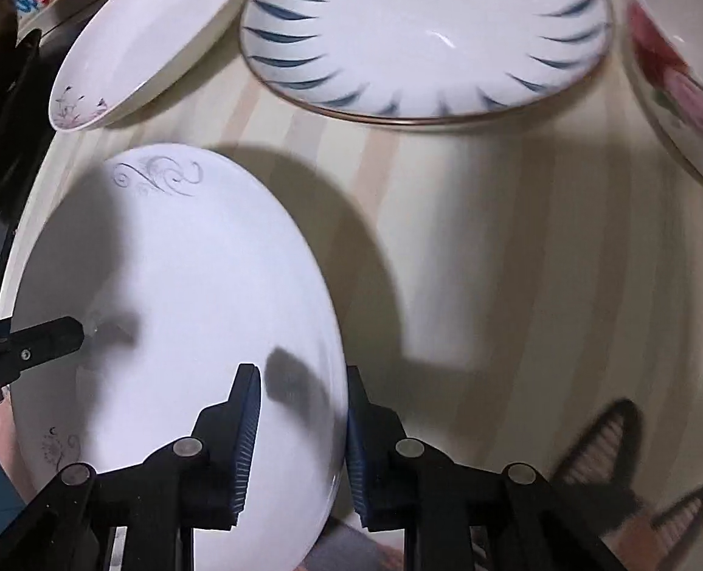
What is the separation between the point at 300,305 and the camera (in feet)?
0.391

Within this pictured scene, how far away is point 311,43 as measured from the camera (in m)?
0.146

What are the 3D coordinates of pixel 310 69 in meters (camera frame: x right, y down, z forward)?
(-0.015, -0.093, 0.143)

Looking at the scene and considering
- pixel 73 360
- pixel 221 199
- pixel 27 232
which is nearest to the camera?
pixel 221 199

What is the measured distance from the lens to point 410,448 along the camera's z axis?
7.8 cm

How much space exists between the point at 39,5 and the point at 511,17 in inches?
24.12

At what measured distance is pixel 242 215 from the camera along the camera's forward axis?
129 millimetres

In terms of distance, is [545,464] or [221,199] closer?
[545,464]

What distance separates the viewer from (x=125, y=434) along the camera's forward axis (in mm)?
144

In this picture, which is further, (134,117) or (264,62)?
(134,117)

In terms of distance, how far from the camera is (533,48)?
0.380 feet

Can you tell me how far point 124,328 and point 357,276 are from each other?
11.4cm

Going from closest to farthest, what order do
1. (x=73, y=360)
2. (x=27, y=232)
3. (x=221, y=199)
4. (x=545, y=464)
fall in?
(x=545, y=464) → (x=221, y=199) → (x=73, y=360) → (x=27, y=232)

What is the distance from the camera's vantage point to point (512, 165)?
0.113 meters

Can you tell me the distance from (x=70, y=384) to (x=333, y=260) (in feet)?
0.520

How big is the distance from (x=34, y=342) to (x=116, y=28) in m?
0.261

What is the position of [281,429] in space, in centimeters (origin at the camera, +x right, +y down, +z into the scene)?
(-2.3, 4.9, 12.1)

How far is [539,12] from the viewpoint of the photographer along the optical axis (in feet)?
0.381

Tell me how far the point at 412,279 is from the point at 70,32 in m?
0.440

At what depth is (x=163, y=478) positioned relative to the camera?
6.2 centimetres

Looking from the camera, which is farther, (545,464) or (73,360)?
(73,360)

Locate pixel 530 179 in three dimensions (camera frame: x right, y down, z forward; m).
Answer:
(0.060, -0.034, 0.111)

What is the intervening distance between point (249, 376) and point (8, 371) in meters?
0.119
